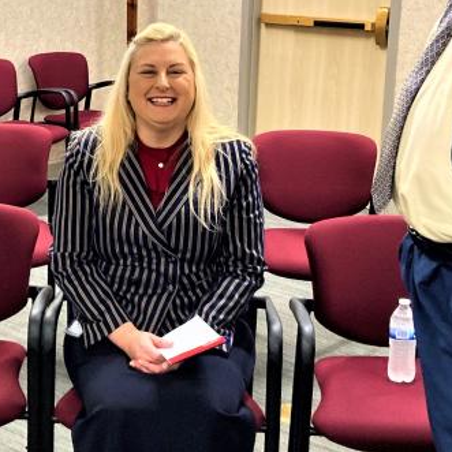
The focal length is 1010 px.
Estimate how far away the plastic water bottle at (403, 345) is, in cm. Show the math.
Endpoints: (402, 297), (401, 383)
Physical size ≈ 22.3 cm
Size in pixels = sqrt((402 - 401)^2 + (383 - 297)^2) = 86 px
Depth = focal length * physical size / size in pixels = 1010 * 22.3 / 86 = 261.9 cm
